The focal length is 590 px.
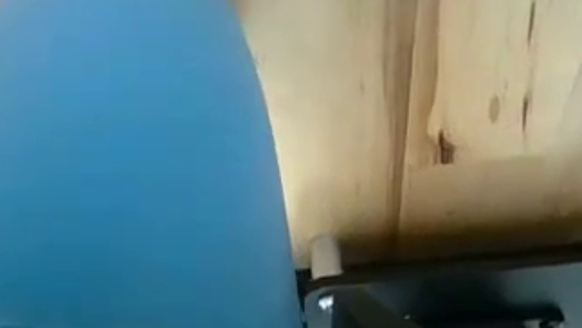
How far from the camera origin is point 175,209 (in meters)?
0.08

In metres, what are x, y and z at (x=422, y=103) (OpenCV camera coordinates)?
(0.038, -0.017, 0.176)

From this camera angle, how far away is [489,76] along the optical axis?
0.17 meters

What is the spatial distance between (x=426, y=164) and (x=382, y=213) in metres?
0.03

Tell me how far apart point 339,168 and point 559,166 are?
0.07m

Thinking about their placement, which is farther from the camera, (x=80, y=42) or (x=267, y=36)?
(x=267, y=36)

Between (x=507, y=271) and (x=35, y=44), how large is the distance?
0.17 metres

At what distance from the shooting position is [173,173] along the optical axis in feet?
0.27

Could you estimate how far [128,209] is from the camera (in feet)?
0.24

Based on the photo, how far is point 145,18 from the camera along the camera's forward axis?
0.10 meters

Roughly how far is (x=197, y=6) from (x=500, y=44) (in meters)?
0.09

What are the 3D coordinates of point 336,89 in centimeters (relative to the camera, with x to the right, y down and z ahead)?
(1.2, -2.1, 16.9)

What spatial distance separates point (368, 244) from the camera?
0.742 ft

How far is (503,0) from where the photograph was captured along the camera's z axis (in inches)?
6.02

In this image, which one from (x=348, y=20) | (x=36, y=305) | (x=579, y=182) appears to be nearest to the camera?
(x=36, y=305)

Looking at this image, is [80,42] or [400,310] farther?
[400,310]

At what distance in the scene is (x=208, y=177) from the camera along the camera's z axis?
0.288ft

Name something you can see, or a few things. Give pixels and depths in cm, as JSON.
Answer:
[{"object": "blue cup", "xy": [54, 184], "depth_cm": 7.4}]
